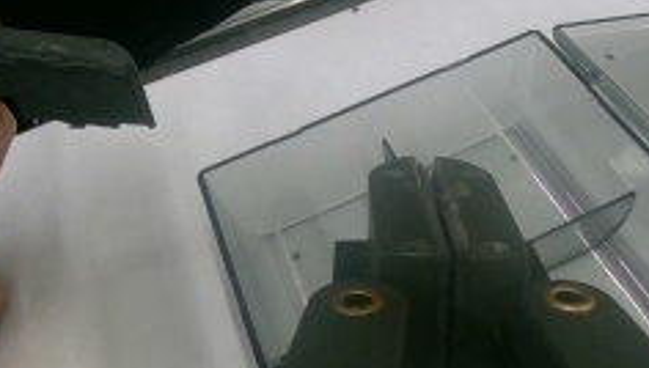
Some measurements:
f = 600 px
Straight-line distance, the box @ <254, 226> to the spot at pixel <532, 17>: 16.1 cm.
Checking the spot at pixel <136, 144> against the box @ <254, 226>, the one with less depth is the box @ <254, 226>.
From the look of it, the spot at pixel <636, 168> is 17.3 cm from the camera.
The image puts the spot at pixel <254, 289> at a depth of 18.3 cm.
